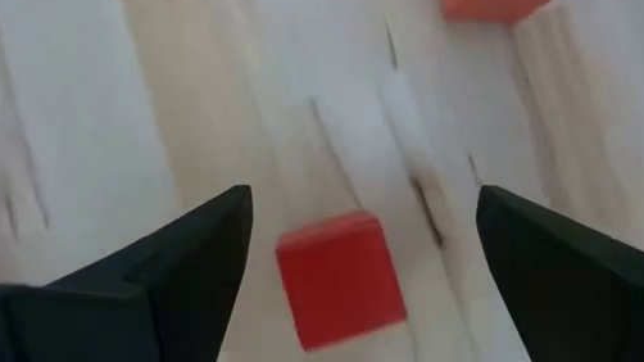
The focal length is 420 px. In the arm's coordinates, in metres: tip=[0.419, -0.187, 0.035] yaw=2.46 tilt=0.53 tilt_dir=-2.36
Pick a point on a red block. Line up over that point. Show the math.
Red block: pixel (341, 286)
Going straight down, the gripper lands at: (353, 204)
Offset right in the picture ≈ -0.006 m
Offset up in the picture ≈ -0.023 m
Picture right, in the arm's axes = (cos(yaw), sin(yaw)) = (cos(2.46), sin(2.46)) = (-0.777, 0.630)
Picture up, in the arm's axes = (-sin(yaw), cos(yaw)) = (-0.630, -0.777)
Move = offset right · picture right + offset up · picture up = -0.006 · (-0.777, 0.630) + (-0.023) · (-0.630, -0.777) = (0.019, 0.014) m
Target = tip + move = (0.419, -0.187) + (0.019, 0.014) = (0.438, -0.173) m
Distance to move = √(0.019² + 0.014²) = 0.024 m
Lined up before the move (within 0.02 m)? 0.024 ≥ 0.02, so no
